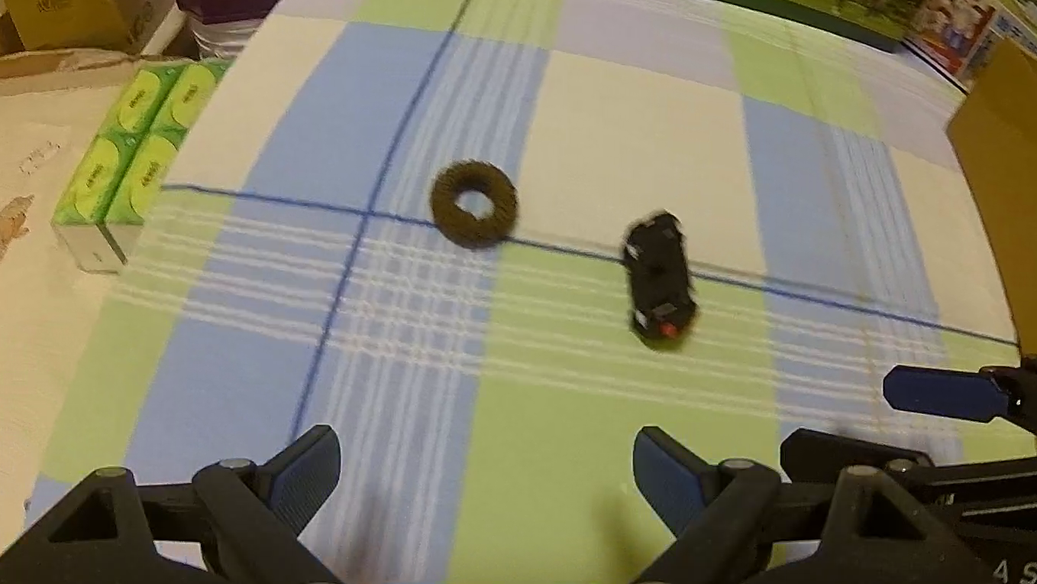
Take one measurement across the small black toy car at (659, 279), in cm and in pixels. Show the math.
Actual size ≈ 3.2 cm
Edges: (627, 286), (691, 274)
Apparent size = √((691 − 627)² + (286 − 274)²) = 65 px
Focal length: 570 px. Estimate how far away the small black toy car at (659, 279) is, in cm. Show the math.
Distance from the camera = focal length × actual size ÷ apparent size = 570 × 3.2 ÷ 65 = 28.1 cm
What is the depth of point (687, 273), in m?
0.260
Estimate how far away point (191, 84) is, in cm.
60.2
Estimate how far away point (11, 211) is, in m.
0.598
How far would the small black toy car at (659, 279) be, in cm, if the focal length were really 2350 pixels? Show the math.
Distance from the camera = focal length × actual size ÷ apparent size = 2350 × 3.2 ÷ 65 = 115.7 cm
